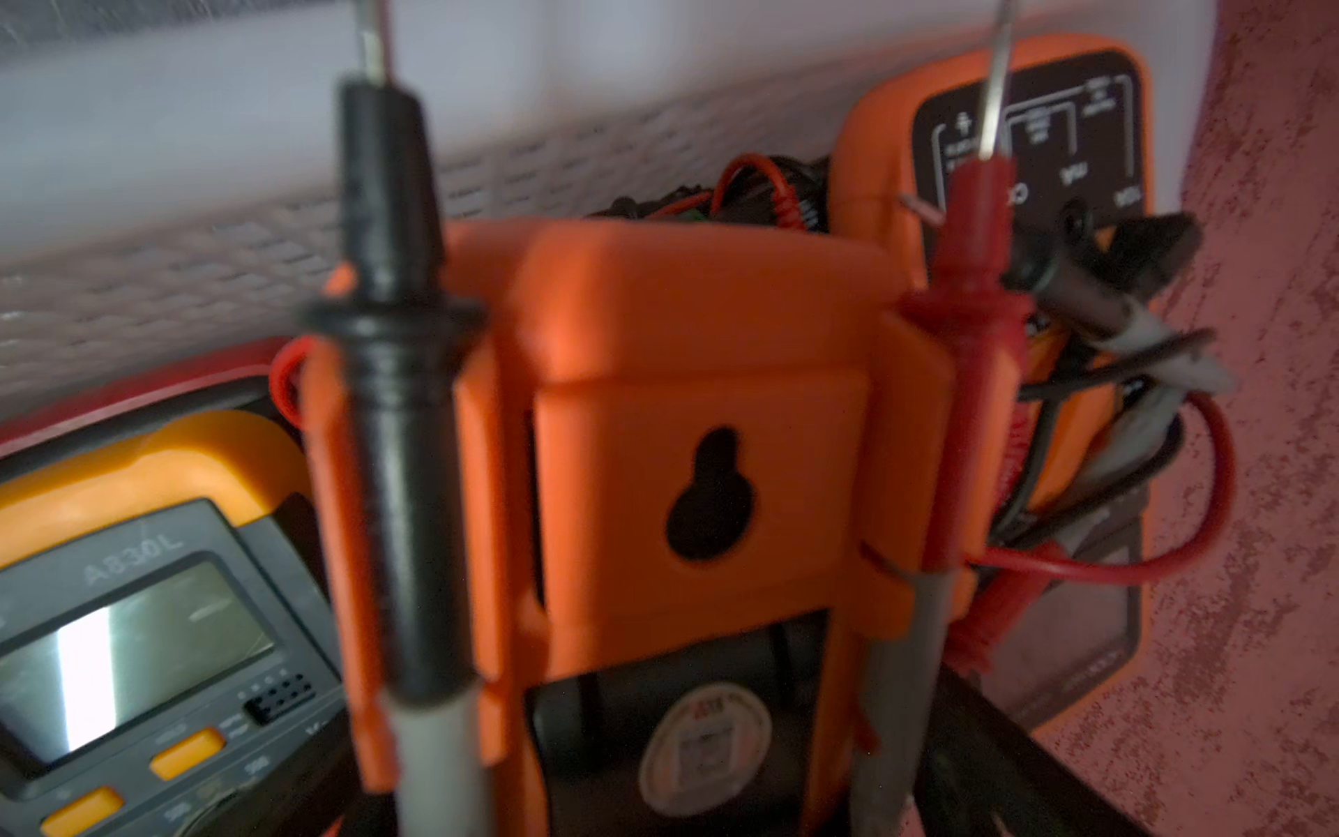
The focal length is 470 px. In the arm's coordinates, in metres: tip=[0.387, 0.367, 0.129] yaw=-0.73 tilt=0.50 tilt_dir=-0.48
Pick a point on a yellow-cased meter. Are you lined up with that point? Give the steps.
Yellow-cased meter: pixel (145, 616)
Where the gripper would land: (664, 677)
Offset right in the image ≈ -0.087 m
Offset up in the image ≈ 0.016 m
Image right, in the arm's axes = (cos(yaw), sin(yaw)) = (cos(-0.73), sin(-0.73)) = (0.745, -0.667)
Image up, in the arm's axes = (-sin(yaw), cos(yaw)) = (0.667, 0.745)
Move = offset right · image right + offset up · image up = -0.087 · (0.745, -0.667) + 0.016 · (0.667, 0.745) = (-0.054, 0.070) m
Goal = tip + move = (0.387, 0.367) + (-0.054, 0.070) = (0.333, 0.437) m
Length of the move = √((-0.054)² + 0.070²) = 0.088 m
Lined up (within 0.02 m)? 0.088 ≥ 0.02, so no
